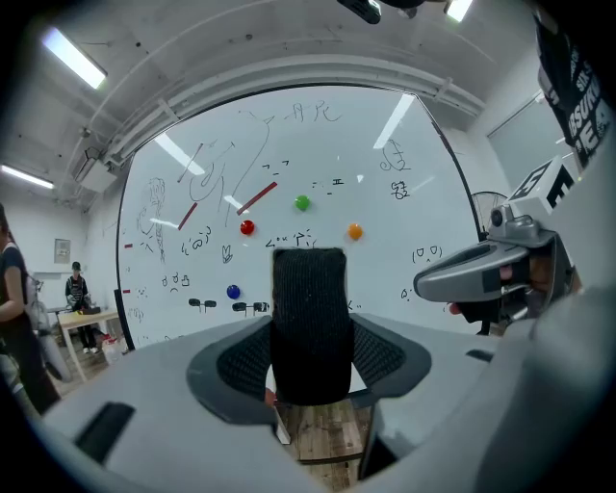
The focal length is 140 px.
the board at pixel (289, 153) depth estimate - 305 mm
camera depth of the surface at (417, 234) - 285 mm
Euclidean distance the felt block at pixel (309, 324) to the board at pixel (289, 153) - 349 mm
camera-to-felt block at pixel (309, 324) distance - 79 mm
